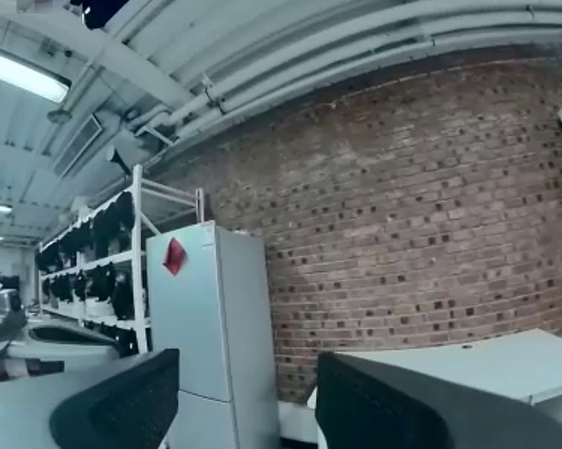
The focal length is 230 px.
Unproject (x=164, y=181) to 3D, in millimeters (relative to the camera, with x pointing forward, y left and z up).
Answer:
(2102, 1174, 453)

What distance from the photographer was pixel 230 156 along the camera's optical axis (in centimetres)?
180.9

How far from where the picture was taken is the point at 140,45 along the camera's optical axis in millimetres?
1234

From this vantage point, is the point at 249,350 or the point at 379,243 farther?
the point at 379,243

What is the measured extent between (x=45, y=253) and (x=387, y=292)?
357.1 cm

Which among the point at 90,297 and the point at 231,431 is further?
the point at 90,297

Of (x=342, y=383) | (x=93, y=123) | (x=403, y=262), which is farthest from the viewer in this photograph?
(x=93, y=123)

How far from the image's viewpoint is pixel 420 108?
4.212ft

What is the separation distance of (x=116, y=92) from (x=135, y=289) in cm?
171.9

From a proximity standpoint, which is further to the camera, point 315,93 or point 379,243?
point 315,93

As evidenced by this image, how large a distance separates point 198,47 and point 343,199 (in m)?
1.528

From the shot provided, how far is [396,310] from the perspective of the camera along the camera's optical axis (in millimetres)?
1171

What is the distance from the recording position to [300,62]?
1347 millimetres

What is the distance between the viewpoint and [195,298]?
96.8cm

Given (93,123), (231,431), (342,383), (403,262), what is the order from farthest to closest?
1. (93,123)
2. (403,262)
3. (231,431)
4. (342,383)

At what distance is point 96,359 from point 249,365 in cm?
108.7

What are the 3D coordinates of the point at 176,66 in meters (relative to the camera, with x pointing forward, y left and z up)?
(1.508, 0.793, 1.289)

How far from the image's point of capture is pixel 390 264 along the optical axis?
1.231 meters

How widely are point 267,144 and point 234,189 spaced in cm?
42.6

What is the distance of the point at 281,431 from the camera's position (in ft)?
3.923

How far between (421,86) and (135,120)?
227.8 cm

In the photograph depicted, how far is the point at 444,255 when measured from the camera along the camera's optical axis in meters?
1.125

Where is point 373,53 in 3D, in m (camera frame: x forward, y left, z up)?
(1.267, -0.625, 1.108)
